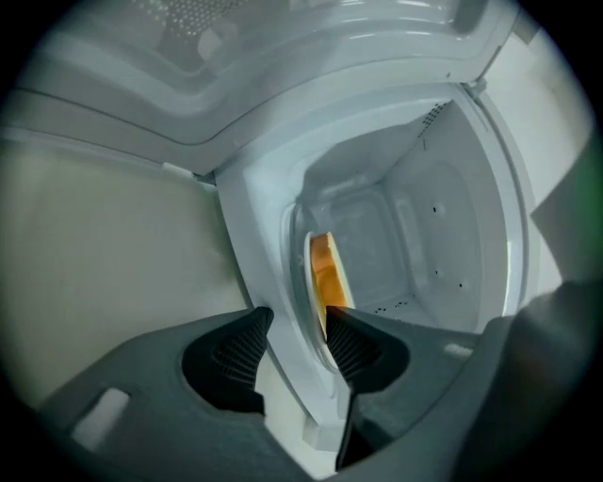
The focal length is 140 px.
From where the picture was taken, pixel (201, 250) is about 0.091 metres away.
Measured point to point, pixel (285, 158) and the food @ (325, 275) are 0.102 metres apart.
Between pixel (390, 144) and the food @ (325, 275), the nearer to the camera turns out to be the food @ (325, 275).
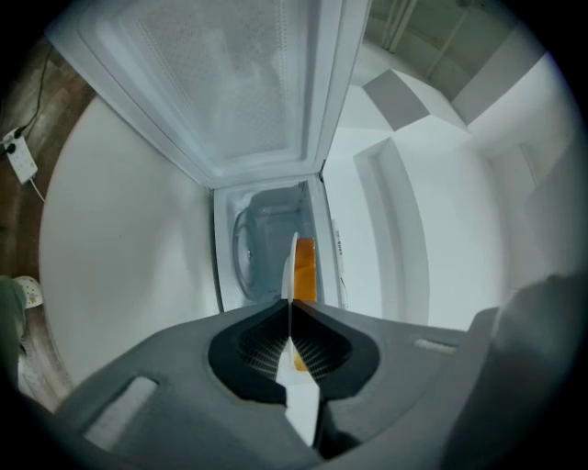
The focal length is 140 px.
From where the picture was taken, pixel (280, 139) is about 0.181 metres away.
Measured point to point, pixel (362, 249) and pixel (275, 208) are 0.424 metres apart.
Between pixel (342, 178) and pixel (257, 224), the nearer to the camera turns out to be pixel (257, 224).
